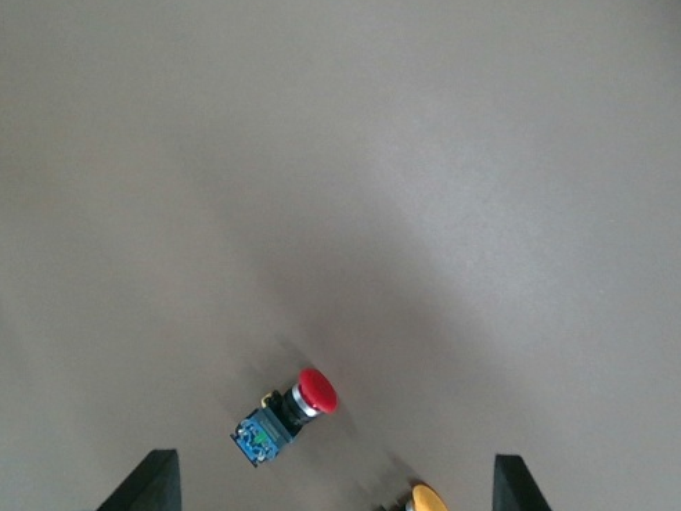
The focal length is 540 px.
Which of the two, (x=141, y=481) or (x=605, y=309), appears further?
(x=605, y=309)

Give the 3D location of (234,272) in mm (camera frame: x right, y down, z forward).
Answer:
(-83, 13, 431)

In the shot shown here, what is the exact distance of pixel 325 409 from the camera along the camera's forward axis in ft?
1.293

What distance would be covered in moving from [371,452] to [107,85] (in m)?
0.360

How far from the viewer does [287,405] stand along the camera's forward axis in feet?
1.309

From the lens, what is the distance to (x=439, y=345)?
15.94 inches

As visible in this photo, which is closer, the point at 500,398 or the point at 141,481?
the point at 141,481

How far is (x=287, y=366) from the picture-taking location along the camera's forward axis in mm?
426

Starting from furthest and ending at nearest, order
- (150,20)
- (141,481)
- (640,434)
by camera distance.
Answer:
(150,20) > (640,434) > (141,481)

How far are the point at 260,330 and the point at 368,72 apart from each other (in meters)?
0.216

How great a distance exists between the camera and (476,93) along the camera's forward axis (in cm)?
39.6

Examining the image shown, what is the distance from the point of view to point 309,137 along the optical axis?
1.371 feet

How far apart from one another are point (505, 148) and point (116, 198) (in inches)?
12.18

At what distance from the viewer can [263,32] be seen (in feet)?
1.384

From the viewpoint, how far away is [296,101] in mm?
419

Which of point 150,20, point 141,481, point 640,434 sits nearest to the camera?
point 141,481

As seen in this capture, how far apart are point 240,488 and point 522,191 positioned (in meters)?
0.324

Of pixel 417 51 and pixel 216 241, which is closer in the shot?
pixel 417 51

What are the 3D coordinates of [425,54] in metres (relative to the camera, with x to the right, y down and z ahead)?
(0.064, -0.150, 0.402)

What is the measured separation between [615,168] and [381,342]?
0.712 ft

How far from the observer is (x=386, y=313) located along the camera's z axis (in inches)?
16.19

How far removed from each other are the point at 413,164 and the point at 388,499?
0.262 metres

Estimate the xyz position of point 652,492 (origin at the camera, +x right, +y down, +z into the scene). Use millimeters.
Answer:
(236, 179, 381)
